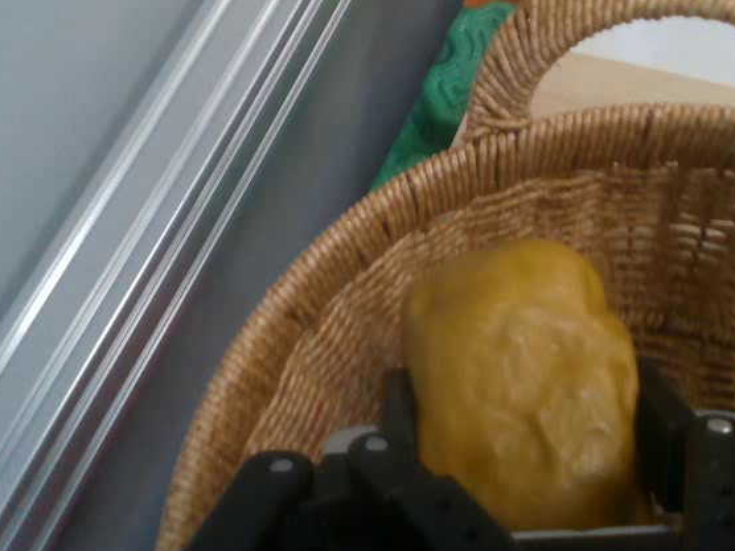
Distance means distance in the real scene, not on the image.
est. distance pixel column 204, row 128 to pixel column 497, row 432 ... 246 millimeters
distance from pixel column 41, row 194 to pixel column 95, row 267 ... 49 millimeters
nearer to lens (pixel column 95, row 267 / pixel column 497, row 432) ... Pixel column 497, row 432
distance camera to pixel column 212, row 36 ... 376 millimeters
